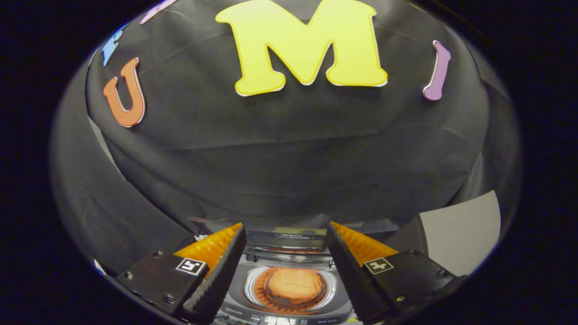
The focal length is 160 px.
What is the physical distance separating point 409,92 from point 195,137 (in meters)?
0.674

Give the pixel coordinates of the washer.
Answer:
[244,293]

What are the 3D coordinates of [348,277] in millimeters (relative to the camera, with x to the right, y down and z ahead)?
(40, 87, 72)

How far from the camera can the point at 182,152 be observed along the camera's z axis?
499mm

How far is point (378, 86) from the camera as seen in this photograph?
308 mm

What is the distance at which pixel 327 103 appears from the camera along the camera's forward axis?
1.192ft

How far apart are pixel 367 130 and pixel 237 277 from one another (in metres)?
0.616

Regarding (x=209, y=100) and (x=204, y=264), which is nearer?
(x=204, y=264)

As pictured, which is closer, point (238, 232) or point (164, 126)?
point (238, 232)

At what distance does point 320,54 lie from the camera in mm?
261

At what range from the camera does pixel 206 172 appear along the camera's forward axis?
57.0 cm

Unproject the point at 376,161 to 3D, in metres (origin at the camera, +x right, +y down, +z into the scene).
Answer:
(0.305, -0.006, 0.498)

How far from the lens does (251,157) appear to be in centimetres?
50.4

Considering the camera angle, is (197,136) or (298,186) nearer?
(197,136)

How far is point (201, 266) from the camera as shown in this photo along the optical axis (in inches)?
2.37

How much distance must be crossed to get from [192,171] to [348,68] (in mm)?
672

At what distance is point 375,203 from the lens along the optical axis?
651mm

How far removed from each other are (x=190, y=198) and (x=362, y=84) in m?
0.913
